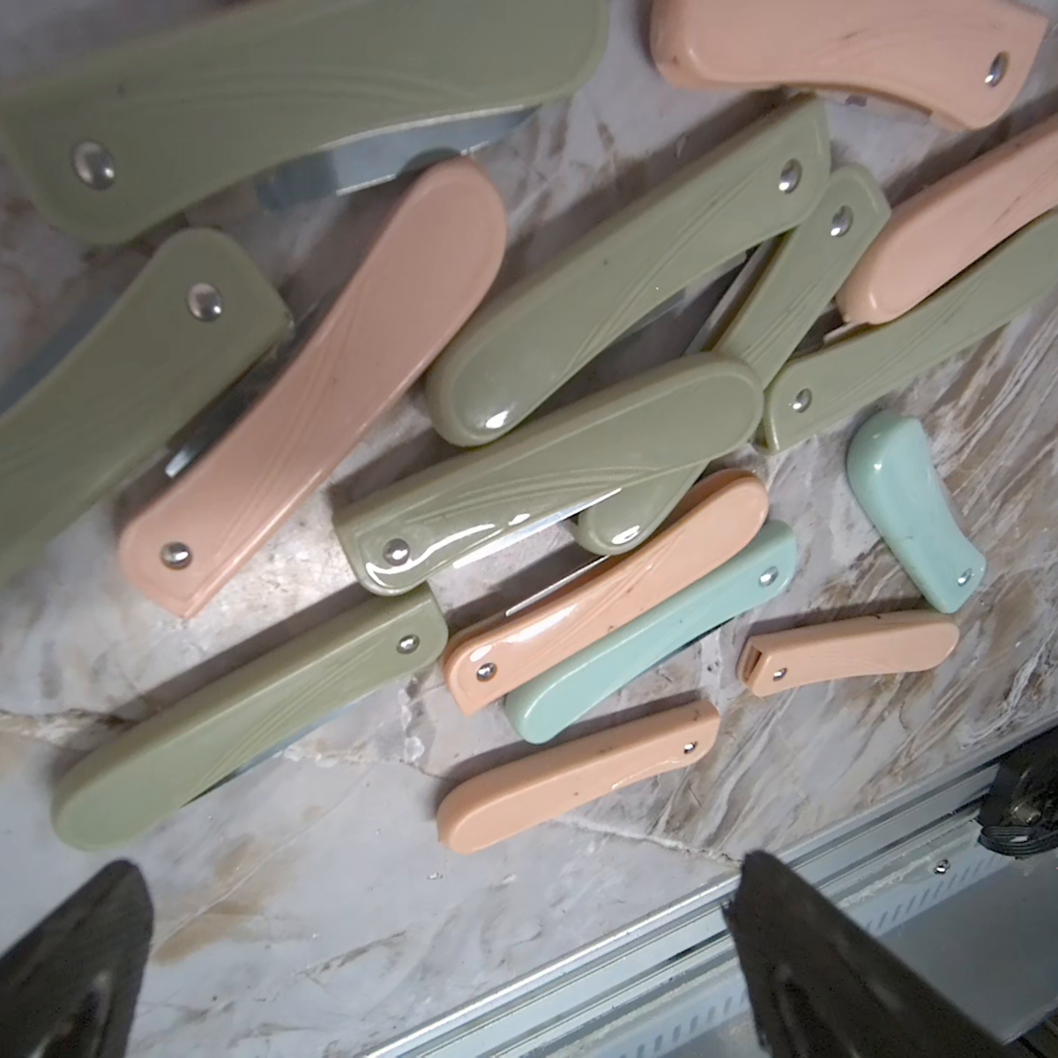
1. What horizontal direction, left or right, takes the sage green knife at (748, 192) to the sage-green fruit knife at (242, 718) in this picture?
Left.
2. Would a 0.9 centimetres gap between the fingers be too small for the sage-green fruit knife at (242, 718)? Reply YES or NO.
YES.
3. Is the sage green knife at (748, 192) too wide for the robot's fingers, which open to 5 centimetres? Reply YES or NO.
NO.
4. In this photo, which way must the sage-green fruit knife at (242, 718) travel vertically to reach the sage green knife at (748, 192): up or down?
Up.
